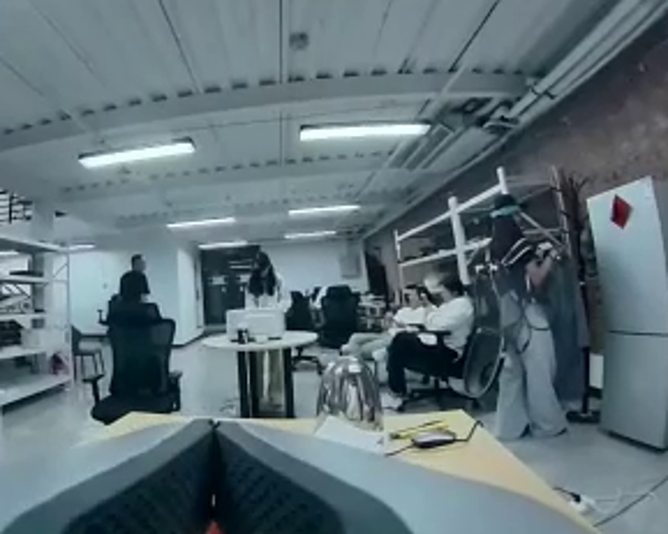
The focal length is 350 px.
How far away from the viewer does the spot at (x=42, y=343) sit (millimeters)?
around 2904 millimeters

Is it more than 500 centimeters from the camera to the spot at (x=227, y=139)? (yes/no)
no

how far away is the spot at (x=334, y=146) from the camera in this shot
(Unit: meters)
around 4.171 meters

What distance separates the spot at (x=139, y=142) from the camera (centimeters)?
around 309.4 centimeters

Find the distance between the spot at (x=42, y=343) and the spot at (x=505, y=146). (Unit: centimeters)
around 549.0 centimeters

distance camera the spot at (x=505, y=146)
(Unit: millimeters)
around 3714 millimeters

